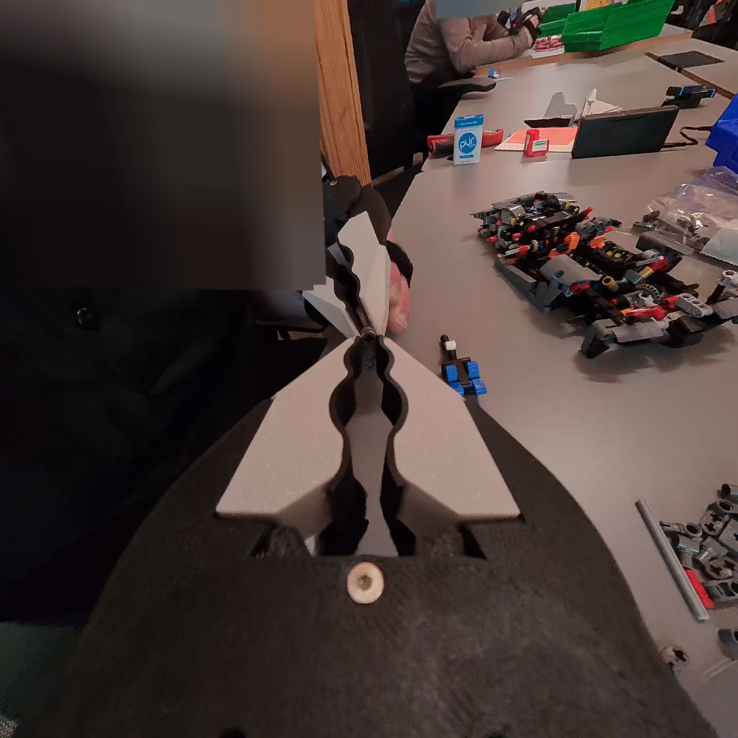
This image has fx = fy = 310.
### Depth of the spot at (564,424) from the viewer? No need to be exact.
23 centimeters

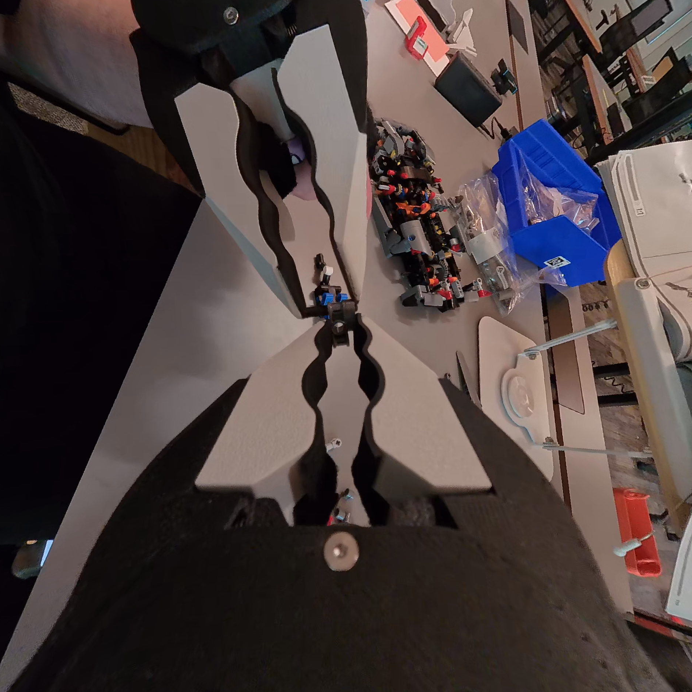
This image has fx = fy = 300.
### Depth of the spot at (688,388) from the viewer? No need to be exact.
27 centimeters

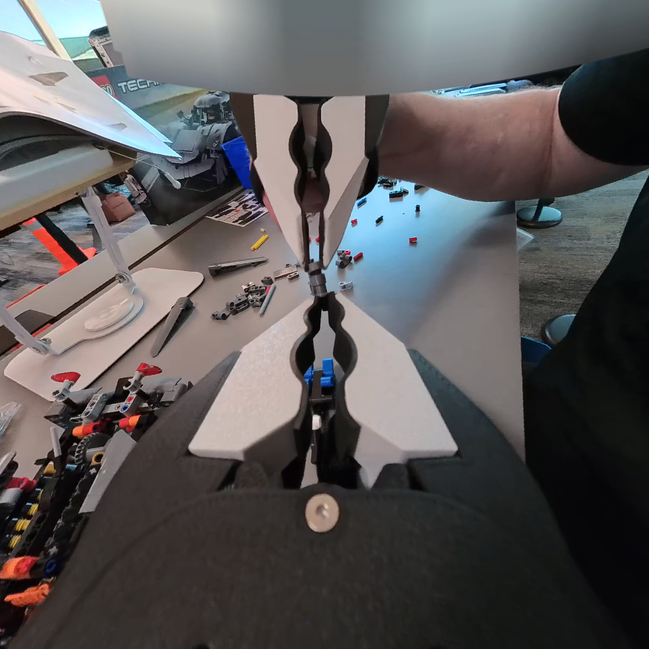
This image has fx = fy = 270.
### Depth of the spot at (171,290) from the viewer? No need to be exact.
40 centimeters

